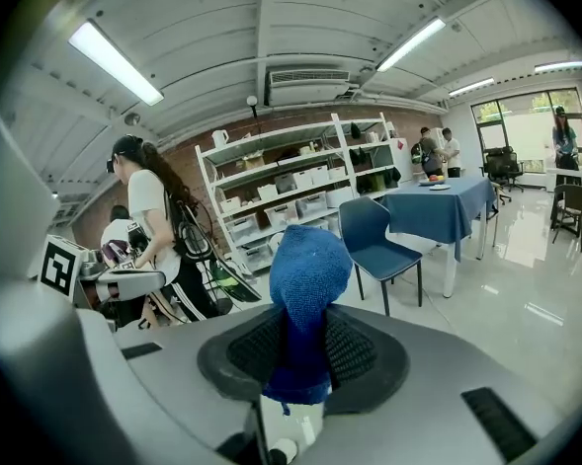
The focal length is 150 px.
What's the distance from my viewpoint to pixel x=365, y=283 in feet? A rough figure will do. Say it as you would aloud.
Four feet.
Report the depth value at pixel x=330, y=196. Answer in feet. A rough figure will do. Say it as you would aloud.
Seven feet.
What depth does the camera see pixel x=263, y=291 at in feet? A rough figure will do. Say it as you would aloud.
Six feet.
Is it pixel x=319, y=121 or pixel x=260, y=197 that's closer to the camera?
Pixel x=260, y=197.
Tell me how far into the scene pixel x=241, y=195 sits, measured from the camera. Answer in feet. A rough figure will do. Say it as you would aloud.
Eight feet.
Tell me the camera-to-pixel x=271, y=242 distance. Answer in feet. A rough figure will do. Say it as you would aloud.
Seven feet.
